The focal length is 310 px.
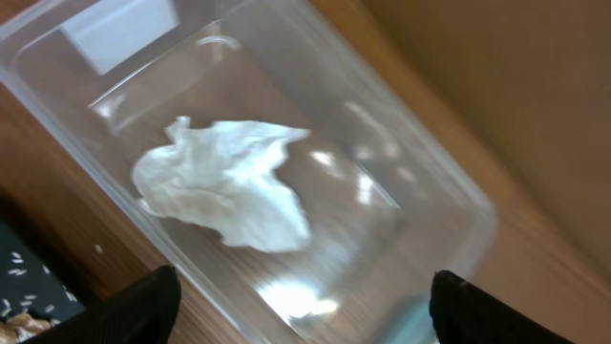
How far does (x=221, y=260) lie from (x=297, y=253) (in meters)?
0.069

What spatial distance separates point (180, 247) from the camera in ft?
0.895

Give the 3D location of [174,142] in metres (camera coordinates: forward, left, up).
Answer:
(0.254, 0.109, 0.025)

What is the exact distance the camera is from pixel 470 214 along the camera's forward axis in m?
0.343

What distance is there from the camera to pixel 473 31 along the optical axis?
0.273m

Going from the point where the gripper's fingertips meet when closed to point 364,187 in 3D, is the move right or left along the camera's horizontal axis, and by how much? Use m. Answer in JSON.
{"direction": "right", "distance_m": 0.060}

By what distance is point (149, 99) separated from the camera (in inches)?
11.43

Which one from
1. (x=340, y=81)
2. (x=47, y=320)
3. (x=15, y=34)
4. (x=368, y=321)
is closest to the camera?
(x=15, y=34)

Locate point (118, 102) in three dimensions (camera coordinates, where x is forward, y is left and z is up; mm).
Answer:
(284, 173, 65)

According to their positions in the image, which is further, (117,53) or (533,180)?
(533,180)

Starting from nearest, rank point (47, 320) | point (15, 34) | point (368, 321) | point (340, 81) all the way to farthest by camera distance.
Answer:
point (15, 34)
point (47, 320)
point (368, 321)
point (340, 81)

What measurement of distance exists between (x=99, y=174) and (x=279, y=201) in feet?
0.514

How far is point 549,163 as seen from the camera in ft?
1.012

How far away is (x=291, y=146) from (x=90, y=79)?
0.611 feet

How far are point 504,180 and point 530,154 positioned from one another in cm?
5.1

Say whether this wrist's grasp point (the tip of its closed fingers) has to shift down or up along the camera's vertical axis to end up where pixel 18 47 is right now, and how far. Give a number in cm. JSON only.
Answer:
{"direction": "up", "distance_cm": 11.3}

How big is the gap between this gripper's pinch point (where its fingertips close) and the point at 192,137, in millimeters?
198

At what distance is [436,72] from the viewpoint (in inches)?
13.25

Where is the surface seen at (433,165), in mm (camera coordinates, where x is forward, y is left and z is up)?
(345, -142, 8)

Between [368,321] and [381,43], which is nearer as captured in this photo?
[368,321]

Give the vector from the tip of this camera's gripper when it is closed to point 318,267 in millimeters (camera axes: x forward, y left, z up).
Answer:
(200, -12, -56)

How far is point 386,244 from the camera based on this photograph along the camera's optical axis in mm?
315

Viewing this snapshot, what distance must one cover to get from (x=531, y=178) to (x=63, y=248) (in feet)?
1.502

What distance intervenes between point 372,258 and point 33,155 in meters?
0.318

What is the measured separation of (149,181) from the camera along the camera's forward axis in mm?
242

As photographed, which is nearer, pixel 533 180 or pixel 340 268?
pixel 340 268

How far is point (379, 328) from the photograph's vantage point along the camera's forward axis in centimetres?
29.7
